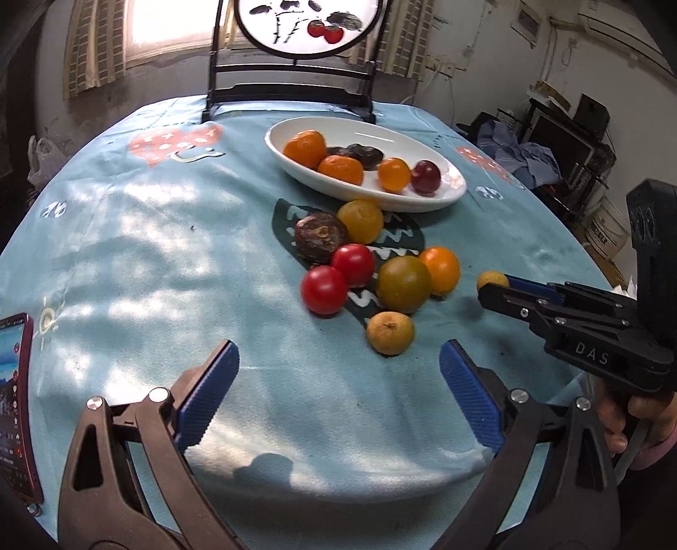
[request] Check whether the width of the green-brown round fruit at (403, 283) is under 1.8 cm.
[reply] No
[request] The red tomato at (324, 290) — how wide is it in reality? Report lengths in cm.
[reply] 2.9 cm
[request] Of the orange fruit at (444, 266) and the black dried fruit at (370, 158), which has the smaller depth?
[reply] The orange fruit
